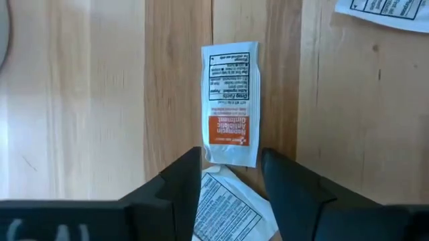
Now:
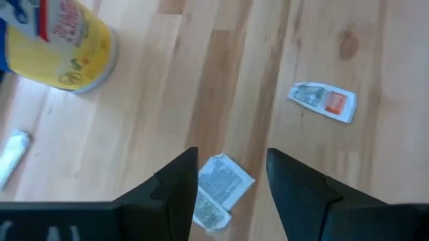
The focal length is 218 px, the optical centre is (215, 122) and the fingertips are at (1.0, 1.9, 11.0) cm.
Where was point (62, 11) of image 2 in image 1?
out of view
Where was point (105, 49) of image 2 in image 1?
out of view
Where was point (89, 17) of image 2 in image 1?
out of view
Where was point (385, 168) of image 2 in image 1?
out of view
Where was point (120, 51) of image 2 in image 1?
[12, 5]
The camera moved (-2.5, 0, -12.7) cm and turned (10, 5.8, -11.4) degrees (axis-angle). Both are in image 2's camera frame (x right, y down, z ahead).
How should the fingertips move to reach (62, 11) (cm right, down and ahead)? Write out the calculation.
In image 1: out of view, so can't triangulate
Estimated depth ≈ 21.0 cm
Right of the camera ≈ -15.0 cm
Down from the camera ≈ -10.8 cm
From the fingertips = (right, down, depth) − fingertips = (-15.0, -10.8, 21.0) − (1.0, 1.9, 11.0) = (-16.0, -12.7, 10.0) cm
Between the fingers? no
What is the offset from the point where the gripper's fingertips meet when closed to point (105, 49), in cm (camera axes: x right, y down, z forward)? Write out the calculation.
In image 1: out of view, so can't triangulate
Estimated depth ≈ 26.9 cm
Right of the camera ≈ -13.8 cm
Down from the camera ≈ -9.2 cm
From the fingertips = (right, down, depth) − fingertips = (-13.8, -9.2, 26.9) − (1.0, 1.9, 11.0) = (-14.8, -11.1, 15.9) cm
Between the fingers? no
